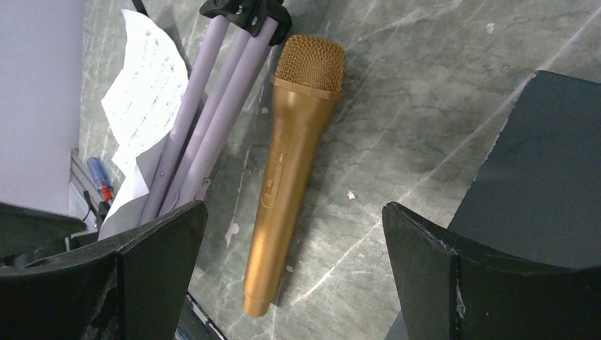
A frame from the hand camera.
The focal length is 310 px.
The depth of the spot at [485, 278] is 65 mm.
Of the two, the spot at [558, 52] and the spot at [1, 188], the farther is the spot at [1, 188].
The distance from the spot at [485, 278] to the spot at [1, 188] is 822 mm.
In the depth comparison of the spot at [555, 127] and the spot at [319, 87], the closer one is the spot at [555, 127].
